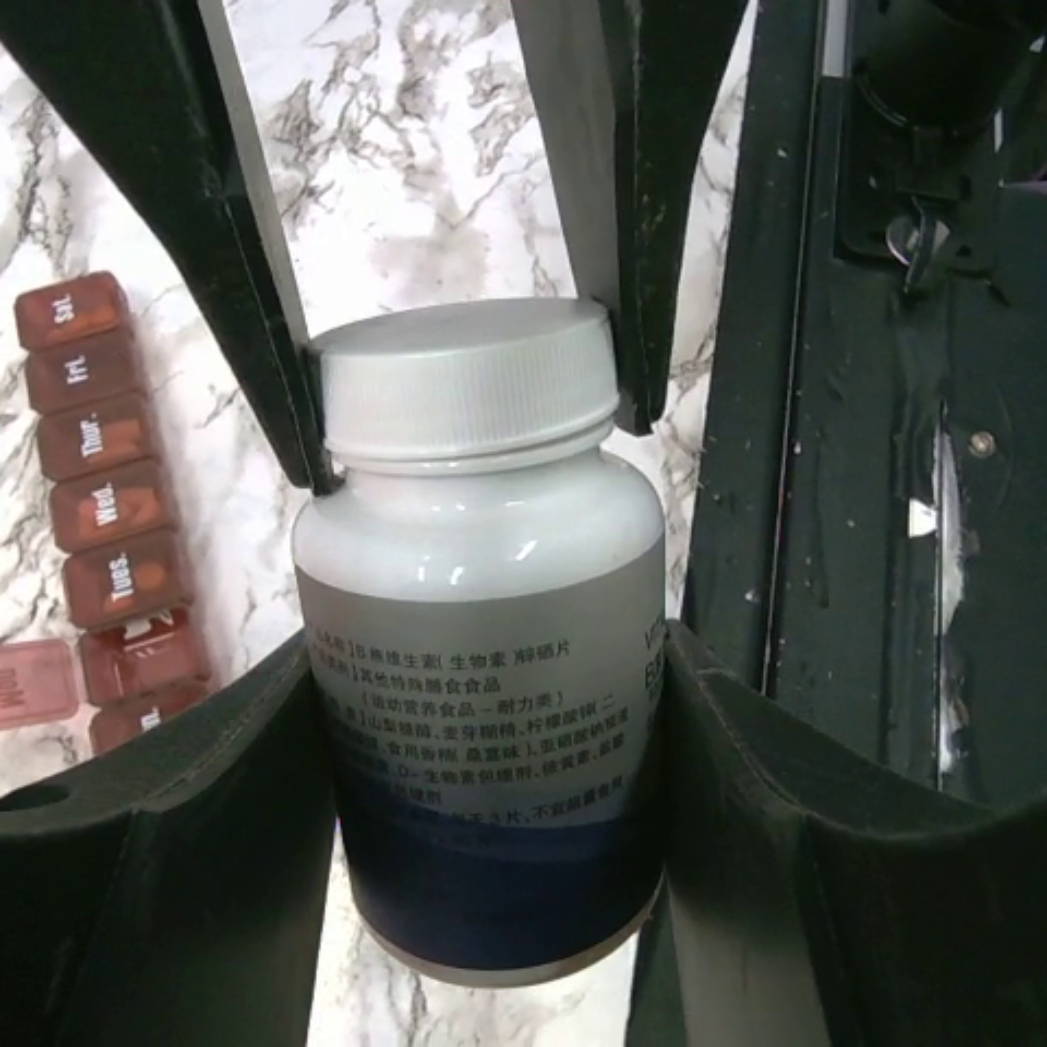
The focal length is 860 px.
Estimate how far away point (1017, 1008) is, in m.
0.042
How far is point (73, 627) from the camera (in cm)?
30.9
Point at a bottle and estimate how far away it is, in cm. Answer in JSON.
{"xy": [478, 657], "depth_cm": 9.6}
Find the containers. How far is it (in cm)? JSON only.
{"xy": [110, 513], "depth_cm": 30.2}
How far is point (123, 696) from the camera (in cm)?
28.0
